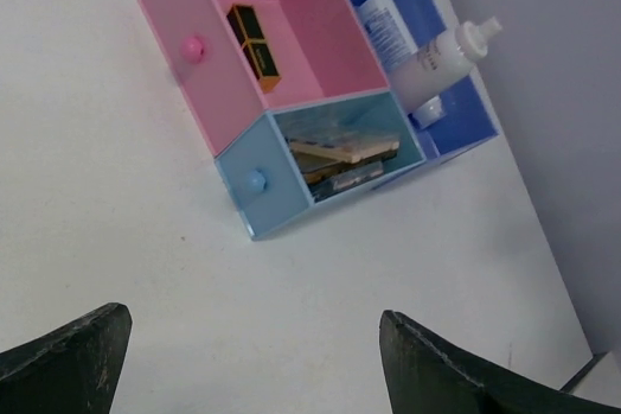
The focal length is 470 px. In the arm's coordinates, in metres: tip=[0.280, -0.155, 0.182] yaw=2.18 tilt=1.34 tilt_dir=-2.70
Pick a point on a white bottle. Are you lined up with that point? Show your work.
White bottle: at (448, 59)
Where the gripper would land, going straight down: (97, 385)
Gap right in the image ≈ 0.217 m
Gap up in the image ≈ 0.279 m
Image right, in the arm's axes = (cos(yaw), sin(yaw)) = (cos(2.18), sin(2.18)) = (-0.572, 0.820)
Image up, in the arm's axes = (-sin(yaw), cos(yaw)) = (-0.820, -0.572)
Move = gap right × image right + gap up × image up = 0.217 × (-0.572, 0.820) + 0.279 × (-0.820, -0.572) = (-0.353, 0.018) m
Goal = tip + move = (0.280, -0.155) + (-0.353, 0.018) = (-0.073, -0.137) m
Distance to move = √((-0.353)² + 0.018²) = 0.353 m
Lined up (within 0.02 m)? 0.353 ≥ 0.02, so no
